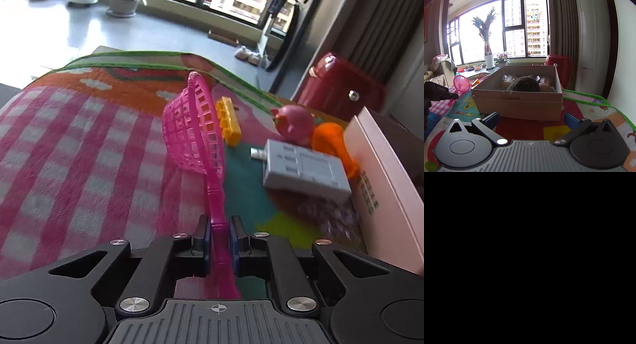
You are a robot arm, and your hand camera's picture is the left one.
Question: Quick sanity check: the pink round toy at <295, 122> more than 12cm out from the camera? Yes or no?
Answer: Yes.

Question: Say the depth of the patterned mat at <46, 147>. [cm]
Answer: About 17.5cm.

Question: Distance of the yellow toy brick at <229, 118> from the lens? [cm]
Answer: About 26.8cm.

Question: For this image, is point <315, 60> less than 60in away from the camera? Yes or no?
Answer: Yes.

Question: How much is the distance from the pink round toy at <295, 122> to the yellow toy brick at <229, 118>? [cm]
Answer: About 6.9cm.

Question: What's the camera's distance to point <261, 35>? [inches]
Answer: About 98.6in.

